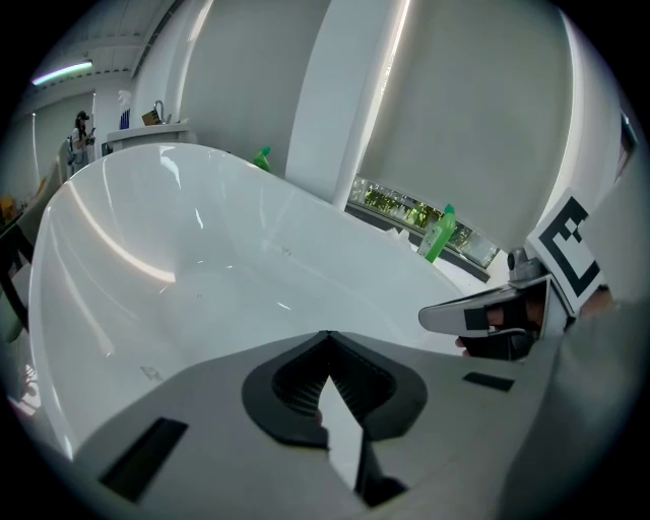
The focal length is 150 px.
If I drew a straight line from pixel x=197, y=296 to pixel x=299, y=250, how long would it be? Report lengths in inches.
Approx. 18.0 inches.
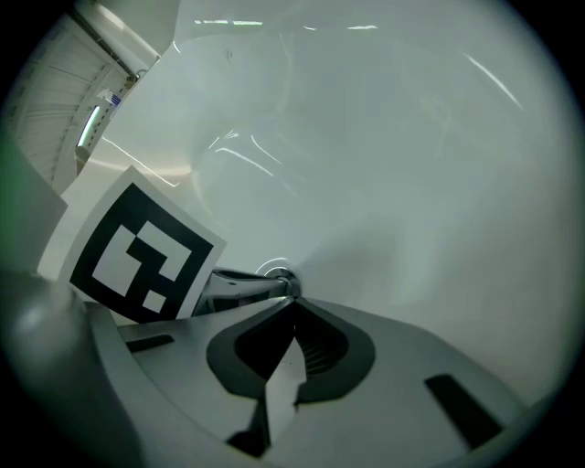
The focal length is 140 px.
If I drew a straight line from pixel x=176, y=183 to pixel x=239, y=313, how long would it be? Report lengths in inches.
Approx. 27.5 inches.
